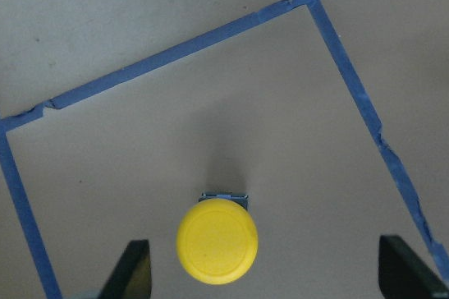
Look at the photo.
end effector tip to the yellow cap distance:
29 millimeters
